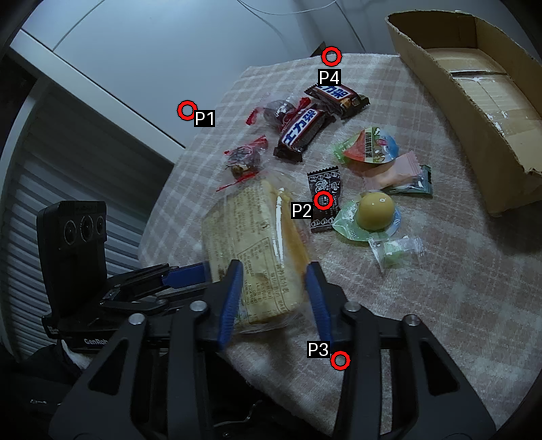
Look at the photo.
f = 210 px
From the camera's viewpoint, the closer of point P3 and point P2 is point P3.
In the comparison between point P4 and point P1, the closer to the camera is point P4.
